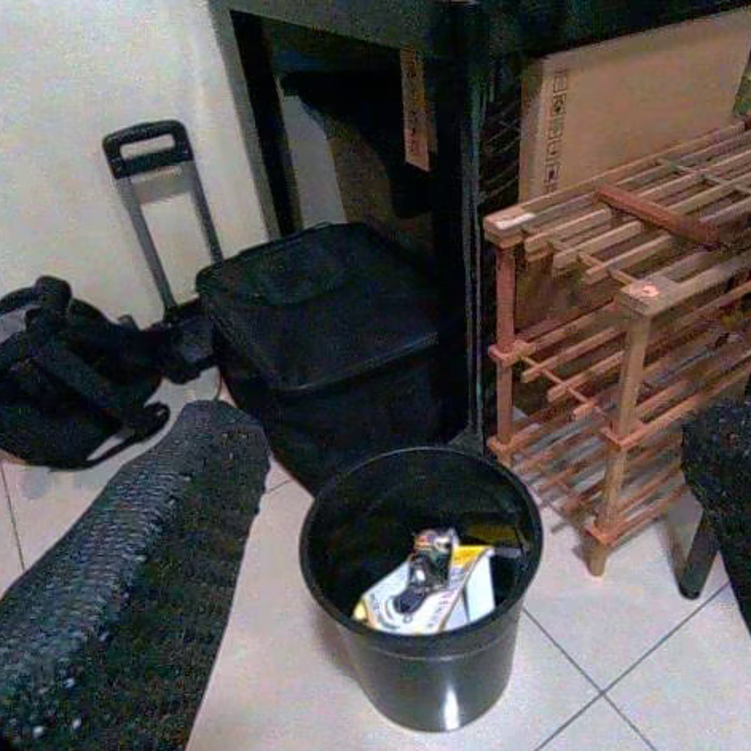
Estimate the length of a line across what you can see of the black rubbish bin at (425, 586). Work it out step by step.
Actual size: about 22.7 cm
Edge pixels: (301, 554), (518, 610)
Size in the image = sqrt((518 - 301)^2 + (610 - 554)^2) = 224 px
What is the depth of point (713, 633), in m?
0.834
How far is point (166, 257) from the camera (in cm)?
132.2
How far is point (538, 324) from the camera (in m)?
0.902
